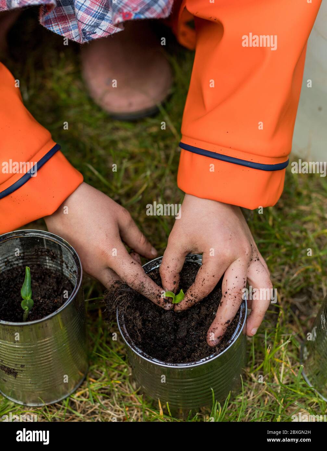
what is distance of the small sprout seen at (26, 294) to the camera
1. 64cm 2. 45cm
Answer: 2
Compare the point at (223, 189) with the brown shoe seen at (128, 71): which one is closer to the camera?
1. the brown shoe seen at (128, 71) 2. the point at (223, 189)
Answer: 2
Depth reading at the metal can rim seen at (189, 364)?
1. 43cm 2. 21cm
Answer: 1
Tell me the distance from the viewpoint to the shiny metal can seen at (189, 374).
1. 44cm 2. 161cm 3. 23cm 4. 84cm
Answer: 1
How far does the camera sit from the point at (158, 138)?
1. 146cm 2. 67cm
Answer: 2
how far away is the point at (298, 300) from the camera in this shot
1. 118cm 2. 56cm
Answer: 2
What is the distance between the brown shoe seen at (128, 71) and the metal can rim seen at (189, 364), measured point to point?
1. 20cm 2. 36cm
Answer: 2
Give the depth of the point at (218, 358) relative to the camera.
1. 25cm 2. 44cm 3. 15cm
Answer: 2
